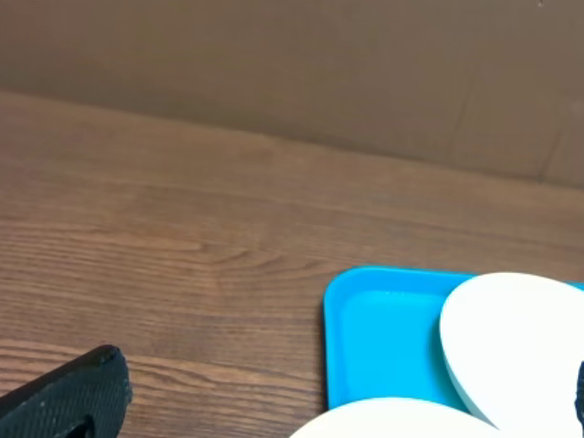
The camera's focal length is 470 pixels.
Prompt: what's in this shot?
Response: A brown wood-grain surface with a bright blue tray and two smooth white rounded objects at the lower right, plus dark gripper fingertips at the edges.

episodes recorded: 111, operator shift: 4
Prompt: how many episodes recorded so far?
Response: 111 episodes

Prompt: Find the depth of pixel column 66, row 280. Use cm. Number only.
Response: 35.1

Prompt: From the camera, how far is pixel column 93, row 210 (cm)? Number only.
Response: 42.7

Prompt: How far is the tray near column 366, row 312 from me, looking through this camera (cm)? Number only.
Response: 35.0

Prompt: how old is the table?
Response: Can't tell from a photo.

